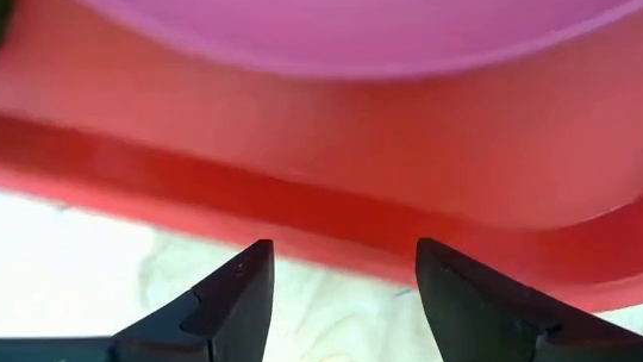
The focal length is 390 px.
### Can you tell how far pixel (242, 74) is from the camera in meters? Use a full sentence.
The distance between the camera and pixel (242, 74) comes out to 0.119 meters.

### Between the plate located at (380, 24) and pixel (116, 291), how much farther out is the latter in meters? Use a full sentence.
Behind the plate located at (380, 24), at a greater camera distance, sits pixel (116, 291), by 0.036 meters.

### Of the two, pixel (230, 347) and pixel (289, 98), which one is farther back? Use a full sentence.
In this photo, of pixel (230, 347) and pixel (289, 98), the more distant one is pixel (289, 98).

